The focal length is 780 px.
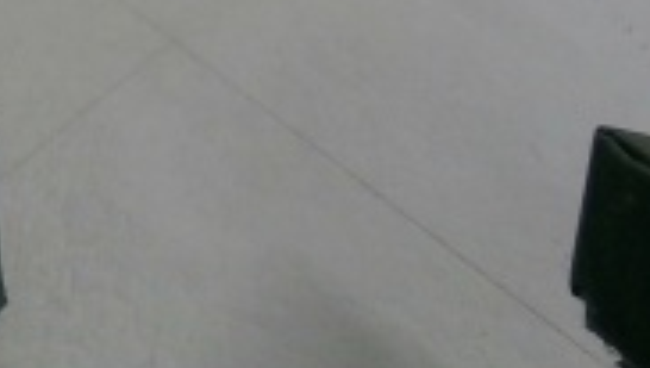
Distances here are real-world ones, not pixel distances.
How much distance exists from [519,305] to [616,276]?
57 millimetres

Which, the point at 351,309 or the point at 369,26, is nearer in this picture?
the point at 351,309

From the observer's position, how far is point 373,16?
0.182 m

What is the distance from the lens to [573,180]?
16.5cm

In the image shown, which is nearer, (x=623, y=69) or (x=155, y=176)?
(x=155, y=176)

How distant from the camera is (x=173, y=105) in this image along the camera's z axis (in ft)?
0.534

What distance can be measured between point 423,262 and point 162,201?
51 mm

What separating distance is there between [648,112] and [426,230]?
5.9 centimetres

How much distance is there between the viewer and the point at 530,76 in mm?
178

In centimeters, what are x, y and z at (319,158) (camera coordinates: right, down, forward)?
(-0.2, -0.5, 16.1)

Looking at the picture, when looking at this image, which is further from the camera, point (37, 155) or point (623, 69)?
point (623, 69)

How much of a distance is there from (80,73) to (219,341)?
0.068 metres

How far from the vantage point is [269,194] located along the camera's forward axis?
0.155 meters

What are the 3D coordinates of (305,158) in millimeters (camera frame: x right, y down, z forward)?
(-5, -5, 160)

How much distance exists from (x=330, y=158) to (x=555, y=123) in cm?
4.9

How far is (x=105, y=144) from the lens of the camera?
156mm

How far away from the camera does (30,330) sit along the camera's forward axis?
0.135m

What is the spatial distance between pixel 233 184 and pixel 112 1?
56 millimetres

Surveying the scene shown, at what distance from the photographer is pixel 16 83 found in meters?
0.161

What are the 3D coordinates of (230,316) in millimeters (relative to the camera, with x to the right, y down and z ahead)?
(-18, 24, 142)

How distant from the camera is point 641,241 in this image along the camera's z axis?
0.090 metres
